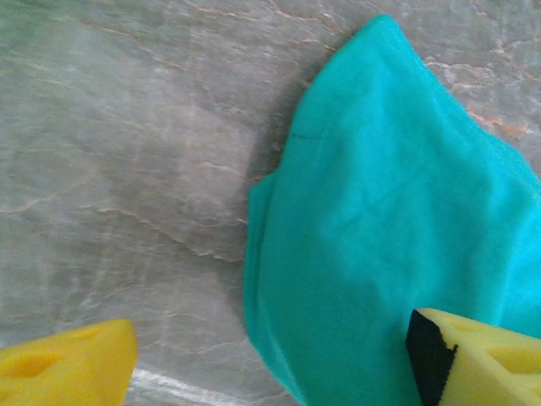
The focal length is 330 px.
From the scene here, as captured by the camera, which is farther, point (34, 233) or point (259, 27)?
point (259, 27)

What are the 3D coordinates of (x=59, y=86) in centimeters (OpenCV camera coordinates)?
(-8.5, -4.8, 13.6)

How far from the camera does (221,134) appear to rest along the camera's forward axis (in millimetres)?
161

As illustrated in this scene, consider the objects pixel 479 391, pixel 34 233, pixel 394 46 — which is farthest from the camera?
pixel 394 46

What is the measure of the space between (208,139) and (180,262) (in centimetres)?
6.1

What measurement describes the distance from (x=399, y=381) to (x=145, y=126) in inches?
5.38

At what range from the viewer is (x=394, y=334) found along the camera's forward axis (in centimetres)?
9.6

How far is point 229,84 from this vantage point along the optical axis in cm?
16.0

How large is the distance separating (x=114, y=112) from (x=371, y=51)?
123mm

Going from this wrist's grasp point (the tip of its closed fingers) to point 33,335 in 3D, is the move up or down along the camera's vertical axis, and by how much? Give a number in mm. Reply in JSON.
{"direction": "down", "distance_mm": 22}

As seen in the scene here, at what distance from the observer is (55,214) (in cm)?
14.0

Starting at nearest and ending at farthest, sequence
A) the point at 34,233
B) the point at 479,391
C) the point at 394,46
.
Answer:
the point at 479,391, the point at 34,233, the point at 394,46

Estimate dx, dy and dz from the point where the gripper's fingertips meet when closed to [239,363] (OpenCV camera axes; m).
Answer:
(-0.015, 0.050, 0.083)

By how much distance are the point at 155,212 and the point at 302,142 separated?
0.07 meters

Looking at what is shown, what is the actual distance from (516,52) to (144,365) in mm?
298

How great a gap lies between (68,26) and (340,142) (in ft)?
0.40

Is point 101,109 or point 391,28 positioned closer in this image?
point 101,109

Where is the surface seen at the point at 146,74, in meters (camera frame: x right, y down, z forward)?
(-0.053, -0.058, 0.147)

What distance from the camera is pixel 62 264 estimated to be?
143 millimetres

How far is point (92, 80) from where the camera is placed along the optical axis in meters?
0.14

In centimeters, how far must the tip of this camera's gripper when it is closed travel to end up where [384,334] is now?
3.3

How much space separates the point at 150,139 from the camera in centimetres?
15.0

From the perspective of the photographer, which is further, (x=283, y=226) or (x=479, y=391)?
(x=283, y=226)

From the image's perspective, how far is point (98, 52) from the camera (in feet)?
0.46

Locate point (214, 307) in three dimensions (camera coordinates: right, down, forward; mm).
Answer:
(-26, 53, 169)

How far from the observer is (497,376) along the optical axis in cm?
5.9

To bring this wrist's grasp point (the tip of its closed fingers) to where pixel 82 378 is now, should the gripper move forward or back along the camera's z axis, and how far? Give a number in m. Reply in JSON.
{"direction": "back", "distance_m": 0.024}
